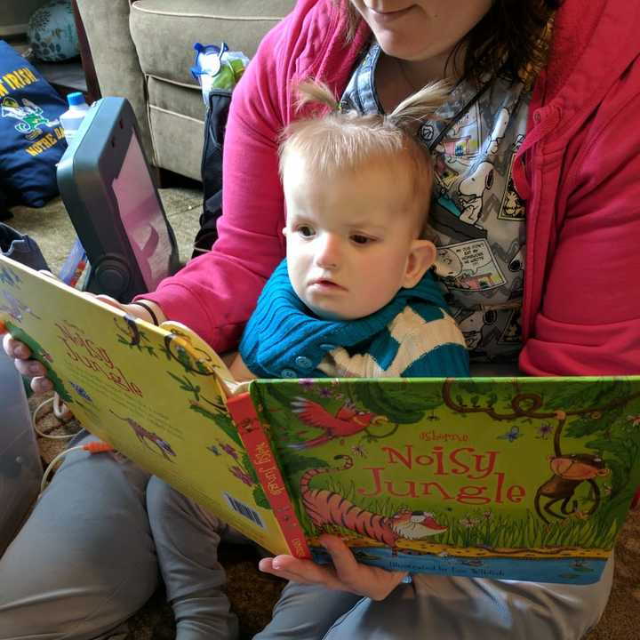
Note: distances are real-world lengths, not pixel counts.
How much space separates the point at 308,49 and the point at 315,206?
23cm

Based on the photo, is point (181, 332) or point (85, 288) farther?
point (85, 288)

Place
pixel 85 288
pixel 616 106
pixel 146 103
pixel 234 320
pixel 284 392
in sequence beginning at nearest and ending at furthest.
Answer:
1. pixel 284 392
2. pixel 616 106
3. pixel 234 320
4. pixel 85 288
5. pixel 146 103

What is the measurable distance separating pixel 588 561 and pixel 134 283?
35.8 inches

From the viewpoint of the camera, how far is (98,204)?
1.10 m

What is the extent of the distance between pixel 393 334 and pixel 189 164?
139 centimetres

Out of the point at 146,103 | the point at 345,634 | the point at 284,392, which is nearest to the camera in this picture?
the point at 284,392

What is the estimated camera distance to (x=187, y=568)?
911mm

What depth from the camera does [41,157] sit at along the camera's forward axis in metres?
2.10

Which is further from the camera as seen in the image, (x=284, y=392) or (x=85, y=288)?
(x=85, y=288)

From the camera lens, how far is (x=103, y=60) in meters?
2.02

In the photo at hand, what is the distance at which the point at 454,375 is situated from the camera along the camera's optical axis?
2.41 feet

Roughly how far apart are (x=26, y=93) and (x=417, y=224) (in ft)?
6.37

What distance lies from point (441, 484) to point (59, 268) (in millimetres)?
1455

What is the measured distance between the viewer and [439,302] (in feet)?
2.59

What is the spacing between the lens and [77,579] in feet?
2.83

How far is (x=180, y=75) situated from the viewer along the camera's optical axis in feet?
5.93

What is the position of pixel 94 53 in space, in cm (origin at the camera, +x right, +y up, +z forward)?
(-71, 83, 204)

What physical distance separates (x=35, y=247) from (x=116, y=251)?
0.16 m

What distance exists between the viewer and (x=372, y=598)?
727 millimetres

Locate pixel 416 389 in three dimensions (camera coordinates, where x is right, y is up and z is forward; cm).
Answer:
(7, -5, 46)

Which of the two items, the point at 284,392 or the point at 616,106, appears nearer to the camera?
the point at 284,392

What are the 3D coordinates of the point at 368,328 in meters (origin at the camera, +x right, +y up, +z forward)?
(0.06, -0.01, 0.75)
